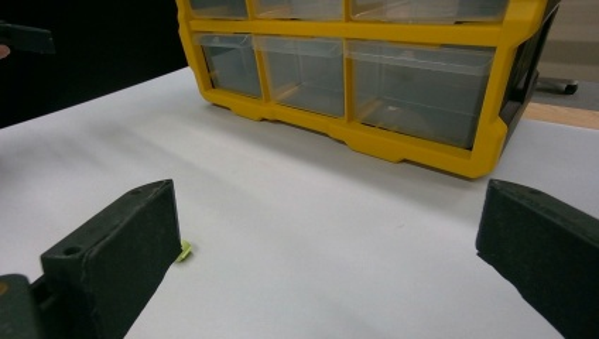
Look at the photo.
Prompt: What's the range from the camera to the surface at (520,38), in cm? Number only.
Response: 18.6

Prompt: Given 10 centimeters, is the surface at (249,317) nearer the camera than that?
Response: No

Prompt: Work out how far the surface at (294,103) is from the camera's viewpoint. Report lengths in cm. Number only.
Response: 35.9

Prompt: I'm wondering how far the surface at (215,151) is from the surface at (105,187). Report lengths in cm. Number only.
Response: 11.7

Prompt: distance from the surface at (222,185) to the surface at (249,317), in cm? Number only.
Response: 14.1

Prompt: Distance, the surface at (520,38) to the surface at (294,103), in cm? Number only.
Response: 22.3

Prompt: What's the depth to the surface at (215,151), in cm? Number only.
Response: 35.0

